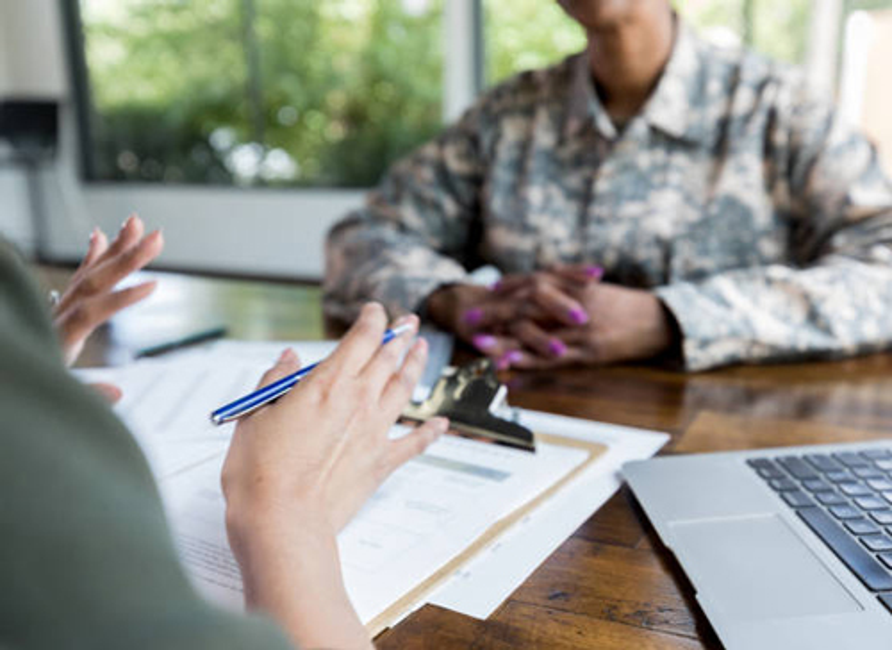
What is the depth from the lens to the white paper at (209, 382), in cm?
77.6
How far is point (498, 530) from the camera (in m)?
0.480
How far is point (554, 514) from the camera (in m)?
0.501
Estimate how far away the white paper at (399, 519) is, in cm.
50.1
